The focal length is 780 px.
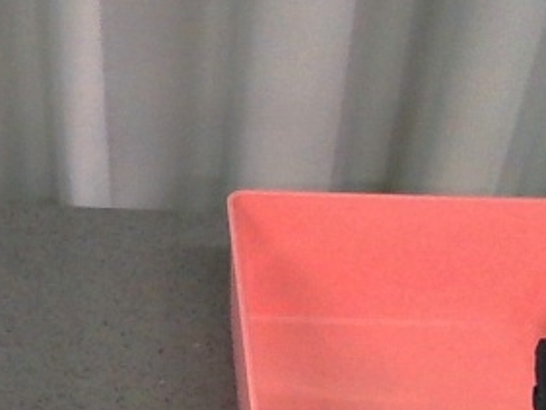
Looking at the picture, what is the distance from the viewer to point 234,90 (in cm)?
66.7

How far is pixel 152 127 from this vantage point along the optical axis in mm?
673

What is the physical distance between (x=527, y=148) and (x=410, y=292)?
0.21 meters

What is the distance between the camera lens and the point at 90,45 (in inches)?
24.14

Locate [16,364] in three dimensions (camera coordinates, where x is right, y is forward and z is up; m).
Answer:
(-0.172, 0.504, -0.108)

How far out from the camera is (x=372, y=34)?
0.65 meters

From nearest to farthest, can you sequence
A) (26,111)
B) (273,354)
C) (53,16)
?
(273,354) → (53,16) → (26,111)

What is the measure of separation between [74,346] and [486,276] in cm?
29.4

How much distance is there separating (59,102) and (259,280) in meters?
0.24

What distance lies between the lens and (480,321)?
593 mm

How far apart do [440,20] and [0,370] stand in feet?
1.44

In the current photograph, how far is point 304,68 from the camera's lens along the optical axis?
0.64m

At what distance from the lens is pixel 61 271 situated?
59.9cm

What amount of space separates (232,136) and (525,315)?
0.27 m

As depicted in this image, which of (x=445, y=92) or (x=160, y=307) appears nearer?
(x=160, y=307)

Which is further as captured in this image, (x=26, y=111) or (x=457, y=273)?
(x=26, y=111)

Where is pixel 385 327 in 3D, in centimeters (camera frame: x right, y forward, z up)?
(7.8, 57.7, -8.7)

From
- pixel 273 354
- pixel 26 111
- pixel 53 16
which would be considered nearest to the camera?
pixel 273 354

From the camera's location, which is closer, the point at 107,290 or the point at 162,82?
the point at 107,290

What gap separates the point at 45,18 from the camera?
0.62m

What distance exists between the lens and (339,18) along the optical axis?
616 mm

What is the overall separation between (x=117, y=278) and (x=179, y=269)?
51 mm

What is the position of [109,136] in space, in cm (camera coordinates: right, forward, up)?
(-14.2, 66.0, 5.9)
